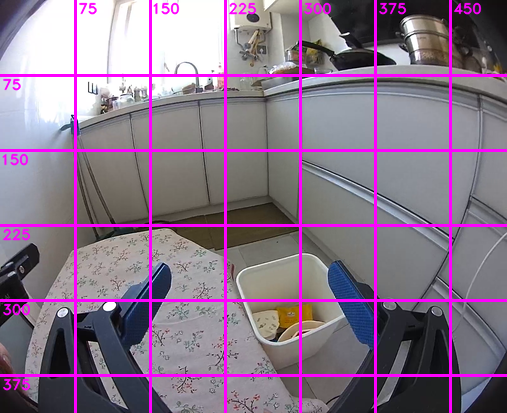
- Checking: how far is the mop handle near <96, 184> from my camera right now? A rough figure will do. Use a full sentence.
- The range from the camera to the mop handle near <96, 184> is 78 cm.
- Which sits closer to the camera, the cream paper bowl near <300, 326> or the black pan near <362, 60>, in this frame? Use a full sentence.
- Depth-wise, of the cream paper bowl near <300, 326> and the black pan near <362, 60>, the nearer is the cream paper bowl.
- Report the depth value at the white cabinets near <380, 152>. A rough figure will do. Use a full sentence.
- The range from the camera to the white cabinets near <380, 152> is 45 cm.
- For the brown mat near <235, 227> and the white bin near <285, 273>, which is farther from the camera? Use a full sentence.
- Between the brown mat near <235, 227> and the white bin near <285, 273>, the one lying at greater depth is the brown mat.
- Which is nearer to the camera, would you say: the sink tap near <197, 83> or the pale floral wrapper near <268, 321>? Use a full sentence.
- In the depth comparison of the sink tap near <197, 83> and the pale floral wrapper near <268, 321>, the closer one is the pale floral wrapper.
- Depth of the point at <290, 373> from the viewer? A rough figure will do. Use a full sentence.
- Looking through the camera, the point at <290, 373> is about 42 cm away.
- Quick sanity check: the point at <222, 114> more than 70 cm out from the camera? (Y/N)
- Y.
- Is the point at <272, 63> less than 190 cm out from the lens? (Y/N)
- Y.
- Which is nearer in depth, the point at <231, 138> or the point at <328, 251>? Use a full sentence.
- Weighing the point at <231, 138> against the point at <328, 251> for camera distance, the nearer is the point at <328, 251>.
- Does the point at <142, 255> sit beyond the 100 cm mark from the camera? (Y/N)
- N.
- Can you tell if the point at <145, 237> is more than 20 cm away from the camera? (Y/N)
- Y.
